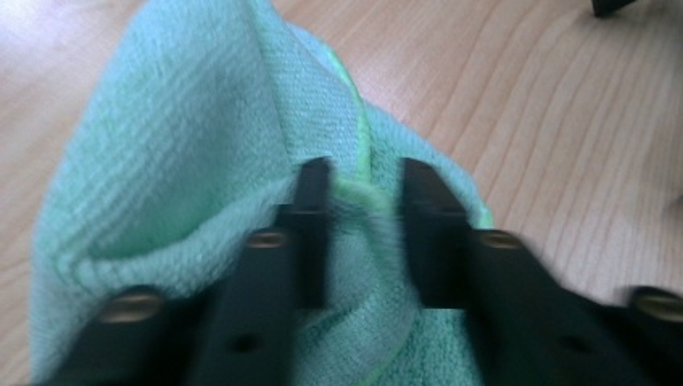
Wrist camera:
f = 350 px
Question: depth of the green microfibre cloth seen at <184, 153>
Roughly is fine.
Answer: Approx. 9 centimetres

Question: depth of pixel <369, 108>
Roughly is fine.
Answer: Approx. 14 centimetres

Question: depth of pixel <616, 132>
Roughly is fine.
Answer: Approx. 15 centimetres

